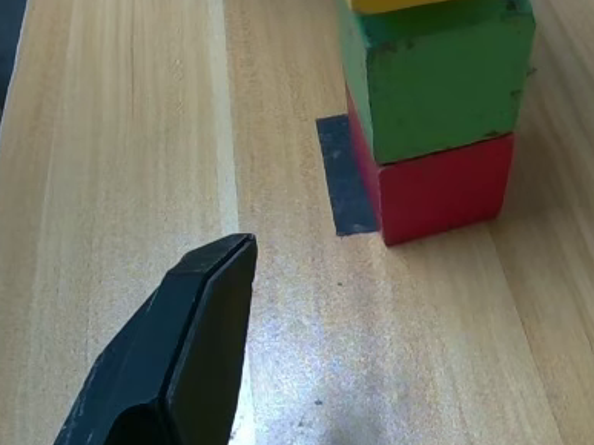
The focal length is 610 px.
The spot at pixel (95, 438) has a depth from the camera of eight centimetres.
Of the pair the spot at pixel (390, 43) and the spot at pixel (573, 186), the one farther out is the spot at pixel (573, 186).
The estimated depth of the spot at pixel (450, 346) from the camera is seventeen centimetres.
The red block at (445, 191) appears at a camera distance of eighteen centimetres.
